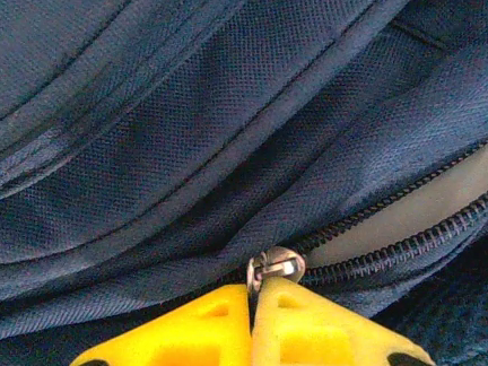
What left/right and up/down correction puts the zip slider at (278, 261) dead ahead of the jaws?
Adjust 4 mm right and 5 mm up.

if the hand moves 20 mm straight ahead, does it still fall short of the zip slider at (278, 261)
nope

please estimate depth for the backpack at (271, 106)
It's 98 mm away.

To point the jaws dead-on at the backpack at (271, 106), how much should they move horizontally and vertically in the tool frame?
Needs 2 mm right and 36 mm up to point at the backpack at (271, 106).

